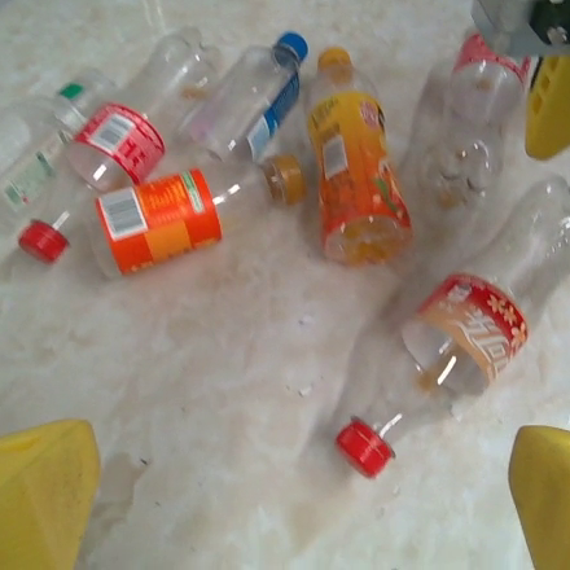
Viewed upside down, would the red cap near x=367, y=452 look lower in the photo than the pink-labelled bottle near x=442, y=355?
No.
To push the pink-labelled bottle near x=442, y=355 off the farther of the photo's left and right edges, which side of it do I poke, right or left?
Right.
